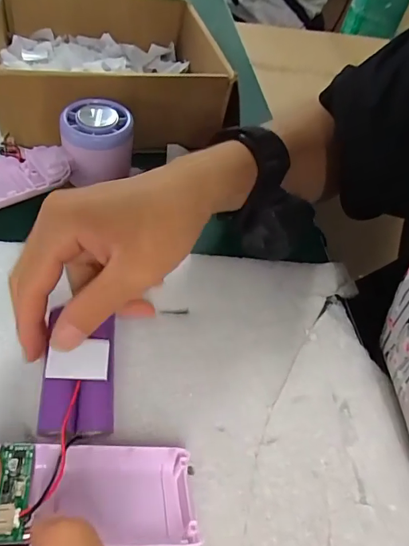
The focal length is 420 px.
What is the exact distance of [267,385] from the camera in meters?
0.25

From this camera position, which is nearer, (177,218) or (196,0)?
(177,218)

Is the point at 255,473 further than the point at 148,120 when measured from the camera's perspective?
No

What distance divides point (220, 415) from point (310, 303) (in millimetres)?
110

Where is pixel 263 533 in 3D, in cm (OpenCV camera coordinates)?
(2.6, 12.0, 20.1)

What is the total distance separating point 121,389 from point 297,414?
3.86 inches

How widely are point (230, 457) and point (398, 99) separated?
9.05 inches

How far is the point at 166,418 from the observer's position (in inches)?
8.94

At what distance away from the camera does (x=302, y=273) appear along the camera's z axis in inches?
12.68

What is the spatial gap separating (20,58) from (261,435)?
16.26 inches

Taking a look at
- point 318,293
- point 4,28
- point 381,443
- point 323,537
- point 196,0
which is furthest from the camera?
point 196,0

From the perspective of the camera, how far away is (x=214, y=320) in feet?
0.89

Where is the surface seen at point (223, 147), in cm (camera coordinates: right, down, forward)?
(1.2, -8.2, 27.5)

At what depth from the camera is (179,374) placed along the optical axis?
24.4 cm

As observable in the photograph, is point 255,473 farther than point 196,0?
No

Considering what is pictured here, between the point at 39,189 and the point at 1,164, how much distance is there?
0.04 metres

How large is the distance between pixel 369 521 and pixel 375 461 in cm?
2.9

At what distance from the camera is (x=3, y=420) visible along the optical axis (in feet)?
0.68

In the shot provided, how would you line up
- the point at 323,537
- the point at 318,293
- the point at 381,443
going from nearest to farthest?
the point at 323,537 → the point at 381,443 → the point at 318,293

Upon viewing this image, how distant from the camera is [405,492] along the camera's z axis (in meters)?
0.23

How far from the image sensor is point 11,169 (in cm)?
31.0

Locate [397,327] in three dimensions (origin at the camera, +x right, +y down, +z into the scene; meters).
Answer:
(0.109, 0.031, 0.252)

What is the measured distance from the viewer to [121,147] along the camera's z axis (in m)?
0.31
